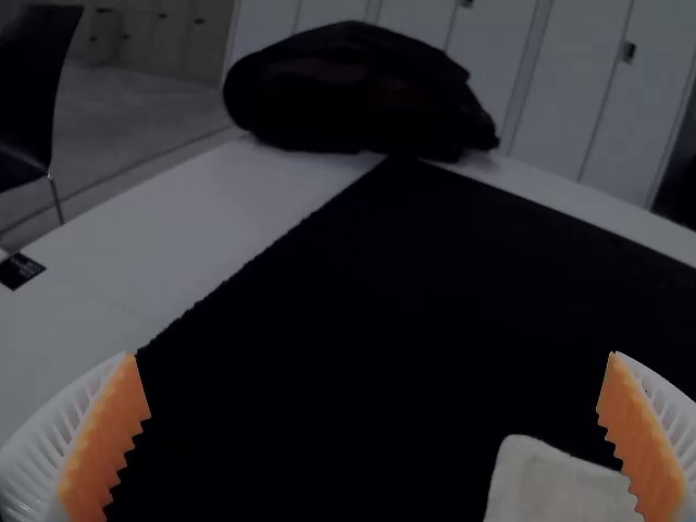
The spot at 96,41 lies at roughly 4192 millimeters from the camera.
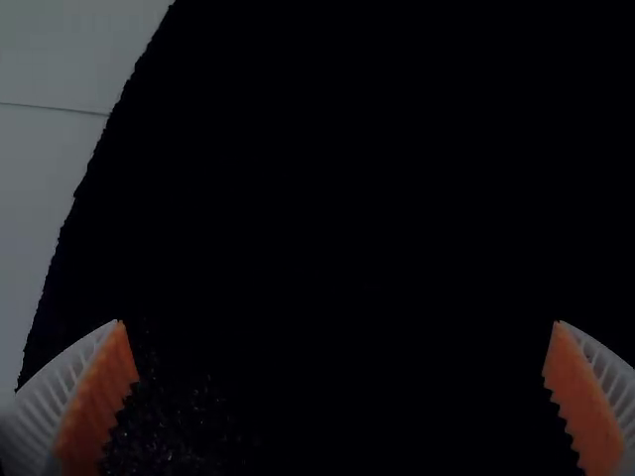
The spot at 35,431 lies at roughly 71 millimeters from the camera.
